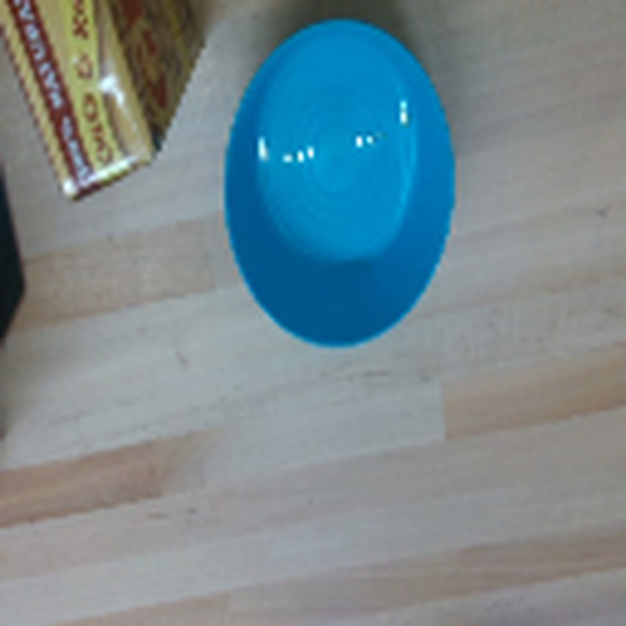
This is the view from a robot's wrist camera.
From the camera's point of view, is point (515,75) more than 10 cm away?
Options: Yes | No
Yes
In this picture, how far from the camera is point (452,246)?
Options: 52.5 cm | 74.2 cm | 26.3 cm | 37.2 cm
37.2 cm
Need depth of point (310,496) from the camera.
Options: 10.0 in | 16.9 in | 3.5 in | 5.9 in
16.9 in
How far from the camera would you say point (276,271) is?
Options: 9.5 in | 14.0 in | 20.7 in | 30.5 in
14.0 in
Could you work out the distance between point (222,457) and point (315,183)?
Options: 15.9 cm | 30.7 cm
15.9 cm
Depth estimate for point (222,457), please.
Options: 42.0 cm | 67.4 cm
42.0 cm
